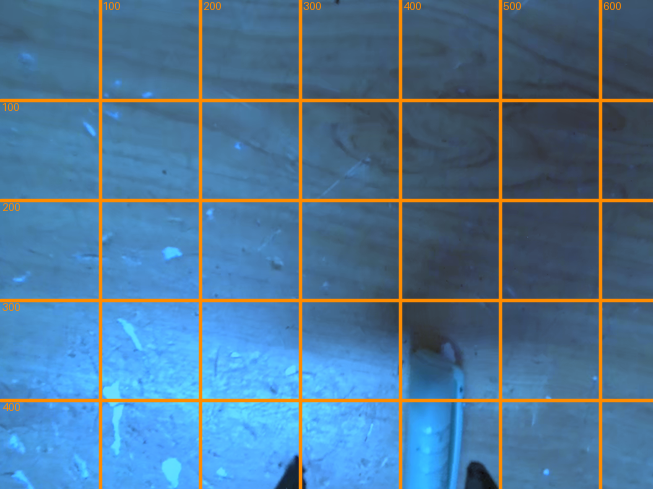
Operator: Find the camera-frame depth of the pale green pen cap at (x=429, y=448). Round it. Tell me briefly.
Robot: 0.11 m.
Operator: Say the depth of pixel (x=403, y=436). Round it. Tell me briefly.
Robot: Somewhere near 0.13 m.
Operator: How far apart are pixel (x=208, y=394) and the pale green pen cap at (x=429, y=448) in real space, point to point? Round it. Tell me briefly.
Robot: roughly 0.07 m
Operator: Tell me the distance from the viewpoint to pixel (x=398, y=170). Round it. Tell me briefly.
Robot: Depth: 0.12 m.
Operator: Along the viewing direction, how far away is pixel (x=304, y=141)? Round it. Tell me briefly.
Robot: 0.12 m.
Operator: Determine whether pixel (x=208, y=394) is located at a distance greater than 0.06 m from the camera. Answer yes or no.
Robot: Yes.
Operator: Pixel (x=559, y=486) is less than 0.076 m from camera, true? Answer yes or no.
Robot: No.
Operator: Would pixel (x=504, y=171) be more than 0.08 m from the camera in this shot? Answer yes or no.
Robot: Yes.
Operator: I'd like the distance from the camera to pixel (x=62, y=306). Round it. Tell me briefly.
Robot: Depth: 0.13 m.
